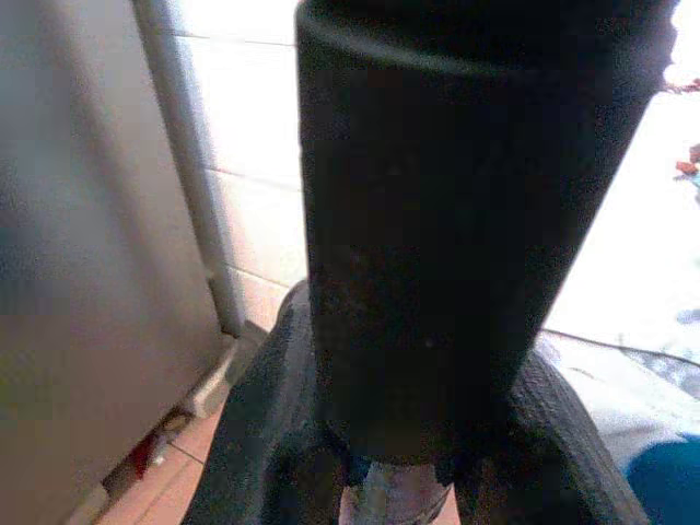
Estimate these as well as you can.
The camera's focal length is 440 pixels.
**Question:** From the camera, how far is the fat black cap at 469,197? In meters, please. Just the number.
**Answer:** 0.053

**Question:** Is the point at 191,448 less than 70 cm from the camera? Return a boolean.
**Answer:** false

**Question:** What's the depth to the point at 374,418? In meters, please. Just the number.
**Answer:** 0.061

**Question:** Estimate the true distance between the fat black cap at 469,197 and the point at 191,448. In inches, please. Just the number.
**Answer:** 38.8

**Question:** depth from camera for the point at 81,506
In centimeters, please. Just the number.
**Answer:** 75.4

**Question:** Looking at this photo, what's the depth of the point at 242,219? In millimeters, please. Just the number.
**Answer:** 849

